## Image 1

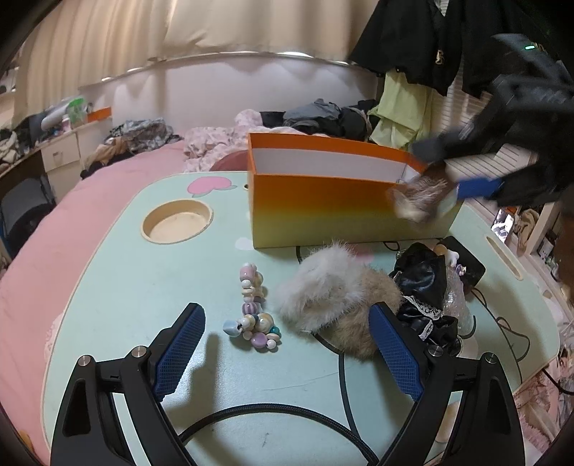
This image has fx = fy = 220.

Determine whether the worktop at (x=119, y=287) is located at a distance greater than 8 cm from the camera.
yes

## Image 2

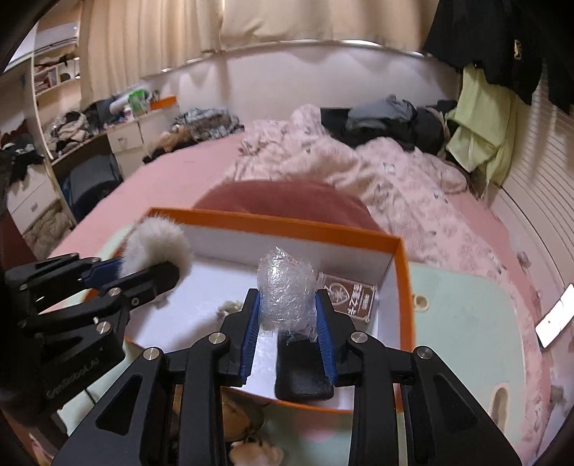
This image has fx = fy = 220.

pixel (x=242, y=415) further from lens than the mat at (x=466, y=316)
no

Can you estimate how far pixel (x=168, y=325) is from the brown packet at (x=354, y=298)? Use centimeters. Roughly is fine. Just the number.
17

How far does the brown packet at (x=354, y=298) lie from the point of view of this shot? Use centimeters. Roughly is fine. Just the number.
17

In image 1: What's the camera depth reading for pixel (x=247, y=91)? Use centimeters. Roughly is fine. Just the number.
109

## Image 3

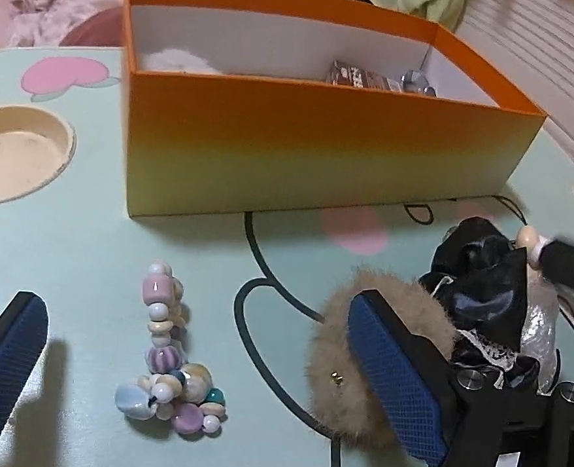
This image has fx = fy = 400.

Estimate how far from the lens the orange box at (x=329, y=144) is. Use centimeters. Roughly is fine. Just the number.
16

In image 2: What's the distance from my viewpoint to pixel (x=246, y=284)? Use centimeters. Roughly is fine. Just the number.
22

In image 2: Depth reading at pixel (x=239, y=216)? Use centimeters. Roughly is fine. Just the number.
18

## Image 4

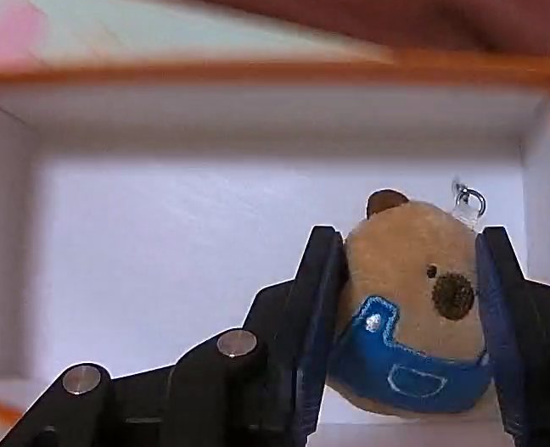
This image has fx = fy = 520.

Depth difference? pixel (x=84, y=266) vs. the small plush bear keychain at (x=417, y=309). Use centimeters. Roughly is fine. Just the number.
14

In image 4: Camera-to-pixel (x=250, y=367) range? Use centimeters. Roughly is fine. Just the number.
8

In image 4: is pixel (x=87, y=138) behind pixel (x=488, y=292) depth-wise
yes

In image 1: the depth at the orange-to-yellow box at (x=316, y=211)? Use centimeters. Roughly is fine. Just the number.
17

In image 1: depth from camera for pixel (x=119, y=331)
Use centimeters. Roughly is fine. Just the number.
11

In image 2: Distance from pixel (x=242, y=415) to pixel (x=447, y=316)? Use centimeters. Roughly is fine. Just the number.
21

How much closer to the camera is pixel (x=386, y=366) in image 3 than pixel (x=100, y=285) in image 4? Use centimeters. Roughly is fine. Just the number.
14

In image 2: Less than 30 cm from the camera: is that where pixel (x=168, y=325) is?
yes

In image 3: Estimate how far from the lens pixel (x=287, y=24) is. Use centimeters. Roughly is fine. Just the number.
23

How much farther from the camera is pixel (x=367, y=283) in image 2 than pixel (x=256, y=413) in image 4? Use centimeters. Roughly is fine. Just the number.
12

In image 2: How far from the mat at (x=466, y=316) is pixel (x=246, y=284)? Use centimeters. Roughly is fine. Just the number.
24

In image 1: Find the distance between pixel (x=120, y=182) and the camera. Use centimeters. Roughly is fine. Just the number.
71

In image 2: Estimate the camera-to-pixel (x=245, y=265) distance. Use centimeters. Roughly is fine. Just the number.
23

